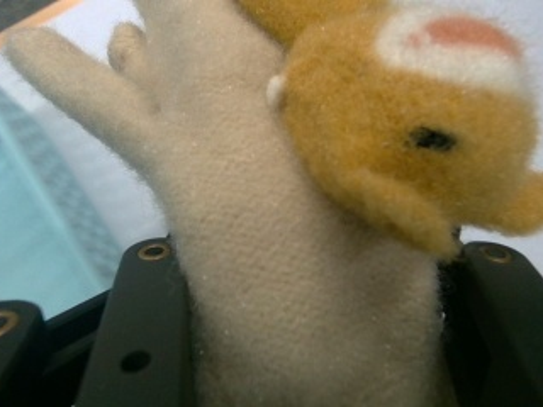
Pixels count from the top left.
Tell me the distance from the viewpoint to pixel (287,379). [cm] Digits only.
6.3
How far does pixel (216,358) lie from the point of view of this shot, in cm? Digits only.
6.5
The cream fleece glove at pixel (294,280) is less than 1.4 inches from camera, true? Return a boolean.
False
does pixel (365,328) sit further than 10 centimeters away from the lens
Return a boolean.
False
